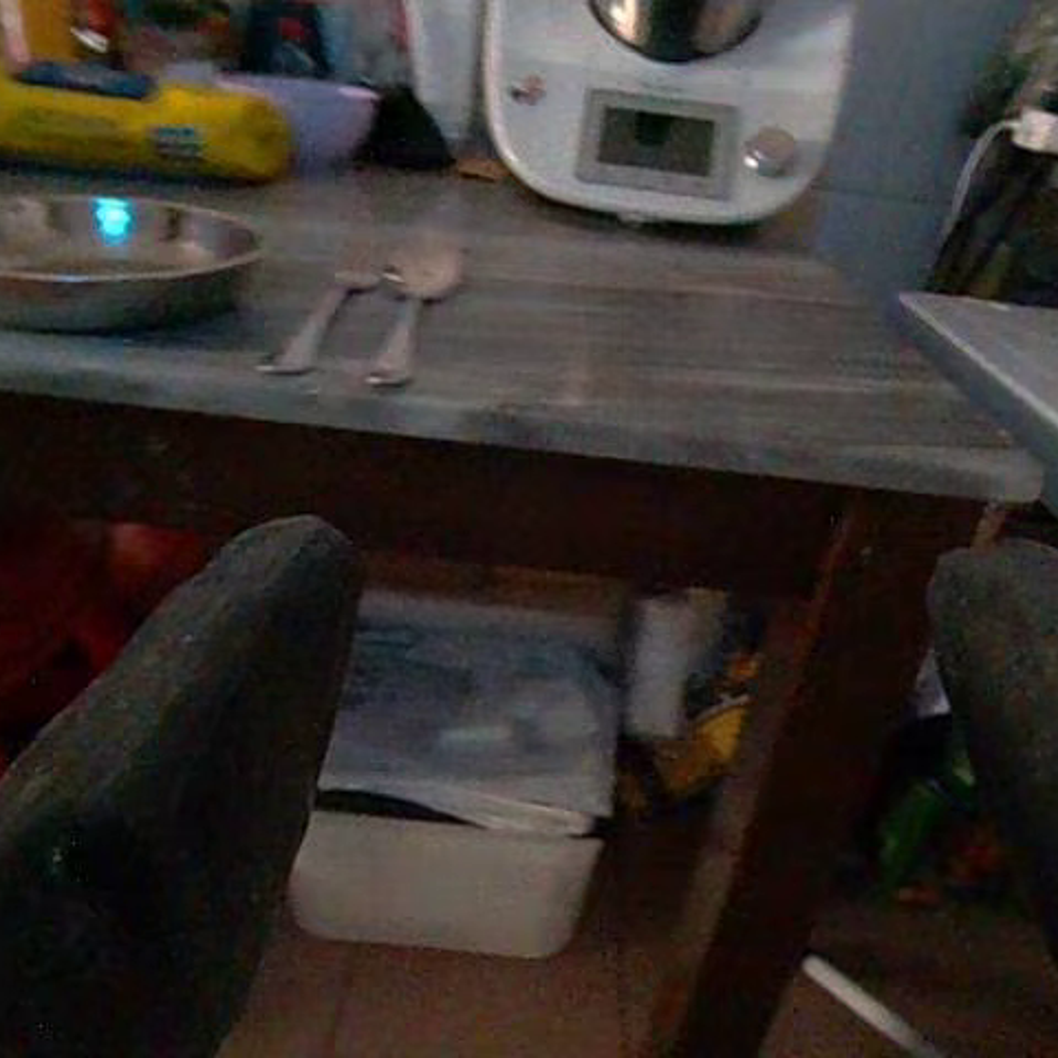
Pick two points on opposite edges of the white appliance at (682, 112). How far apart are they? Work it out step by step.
True size ≈ 27.2 cm
Endpoints: (488, 112), (836, 112)
Size in the image = 836 - 488 = 348 px
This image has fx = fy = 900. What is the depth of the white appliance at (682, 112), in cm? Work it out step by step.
Depth = focal length × true size / size in the image = 900 × 27.2 / 348 = 70.3 cm
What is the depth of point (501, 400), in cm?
37.1
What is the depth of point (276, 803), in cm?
7.7
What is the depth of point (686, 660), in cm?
90.5
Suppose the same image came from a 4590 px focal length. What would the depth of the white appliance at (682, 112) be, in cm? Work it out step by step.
Depth = focal length × true size / size in the image = 4590 × 27.2 / 348 = 358.8 cm
